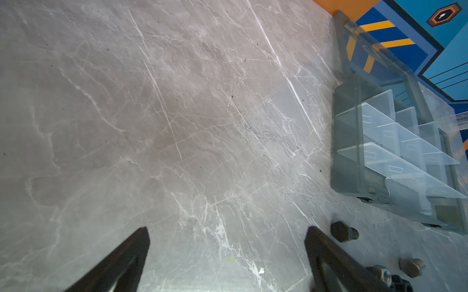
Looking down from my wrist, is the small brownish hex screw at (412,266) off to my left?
Nope

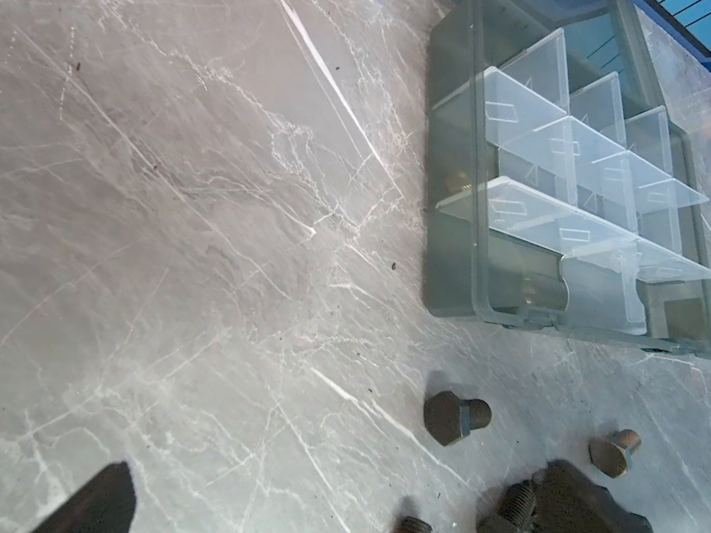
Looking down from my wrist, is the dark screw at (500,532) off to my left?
Nope

